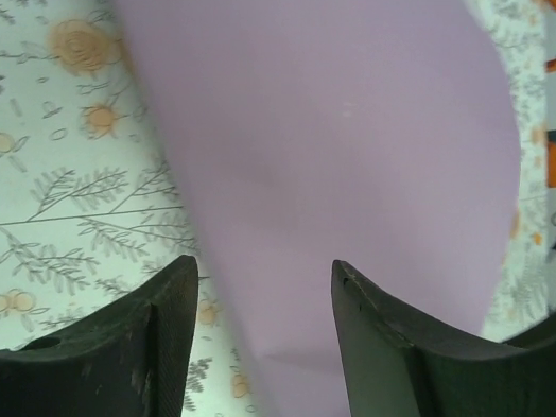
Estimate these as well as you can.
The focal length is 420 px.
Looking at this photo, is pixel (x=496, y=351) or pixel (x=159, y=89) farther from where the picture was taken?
Pixel (x=159, y=89) lies farther out.
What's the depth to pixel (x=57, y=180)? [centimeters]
Pixel (x=57, y=180) sits about 20.6 centimetres away.
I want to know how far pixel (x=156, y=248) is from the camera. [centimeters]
It's 24.0 centimetres away.
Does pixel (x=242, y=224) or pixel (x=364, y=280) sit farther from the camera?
Pixel (x=242, y=224) is deeper.
